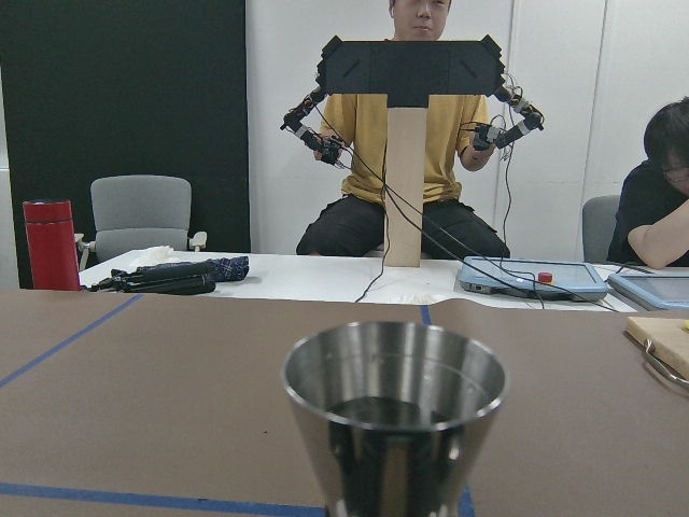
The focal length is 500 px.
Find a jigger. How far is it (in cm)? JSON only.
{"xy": [412, 457], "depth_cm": 17.6}
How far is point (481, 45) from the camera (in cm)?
113.8
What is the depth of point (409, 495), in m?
0.184
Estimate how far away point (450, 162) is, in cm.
171.8
